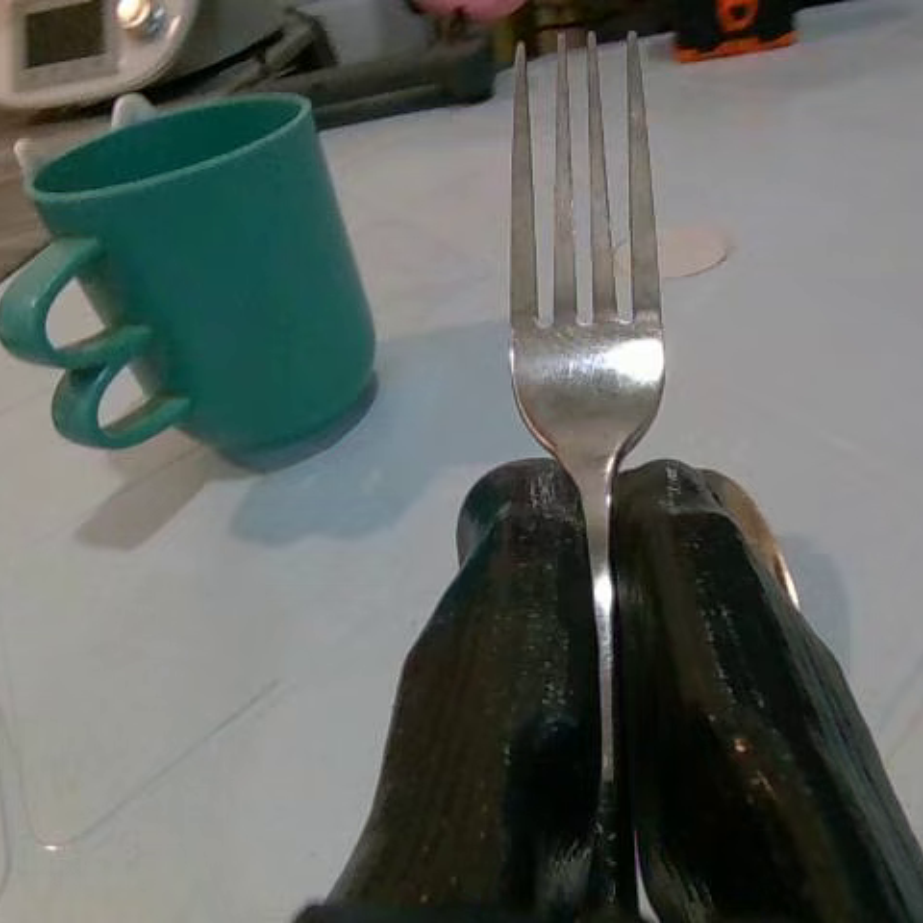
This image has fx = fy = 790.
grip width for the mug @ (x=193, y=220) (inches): 3.7
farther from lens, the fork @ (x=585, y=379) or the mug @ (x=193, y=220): mug
